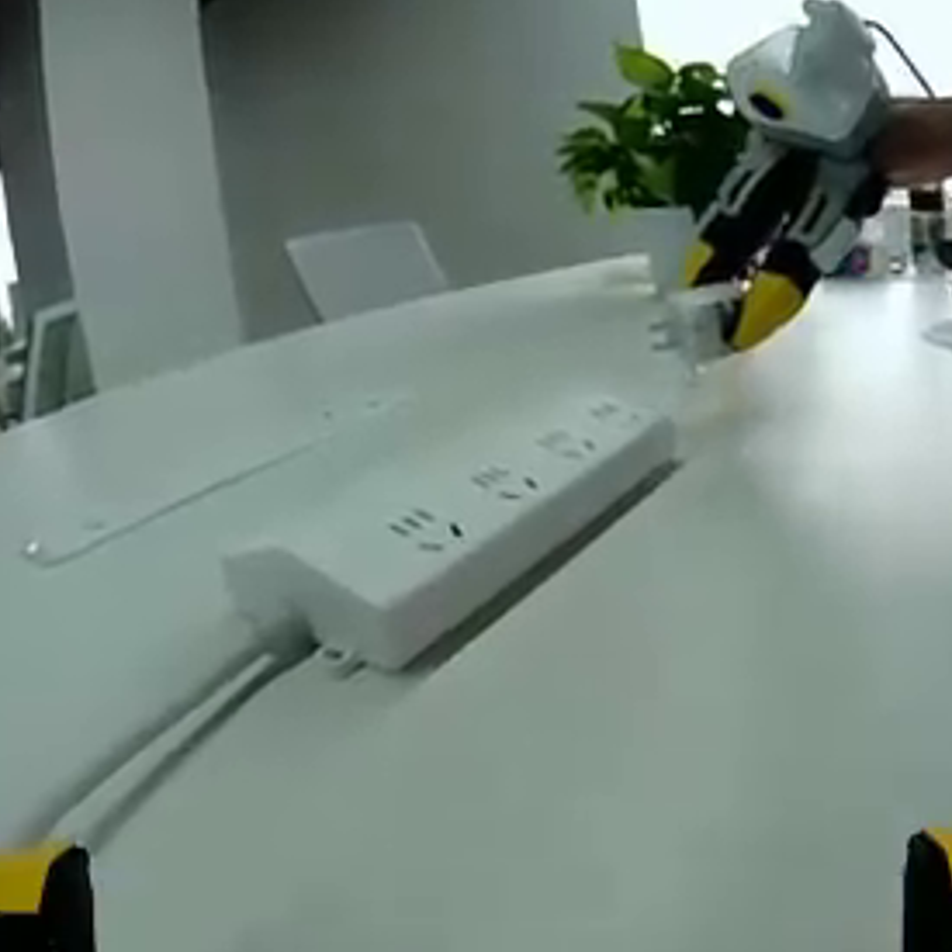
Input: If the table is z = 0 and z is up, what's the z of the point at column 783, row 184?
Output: approx. 13.7cm
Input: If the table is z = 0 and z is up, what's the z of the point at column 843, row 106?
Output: approx. 18.0cm
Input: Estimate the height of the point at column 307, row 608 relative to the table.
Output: approx. 1.7cm
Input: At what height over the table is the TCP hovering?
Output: approx. 3.2cm
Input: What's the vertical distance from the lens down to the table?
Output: approx. 12.5cm
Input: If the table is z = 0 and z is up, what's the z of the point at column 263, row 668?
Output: approx. 0.0cm
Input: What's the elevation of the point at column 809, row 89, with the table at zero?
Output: approx. 18.9cm
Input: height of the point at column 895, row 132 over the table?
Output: approx. 16.9cm
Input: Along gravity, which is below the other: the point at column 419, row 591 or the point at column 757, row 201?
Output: the point at column 419, row 591
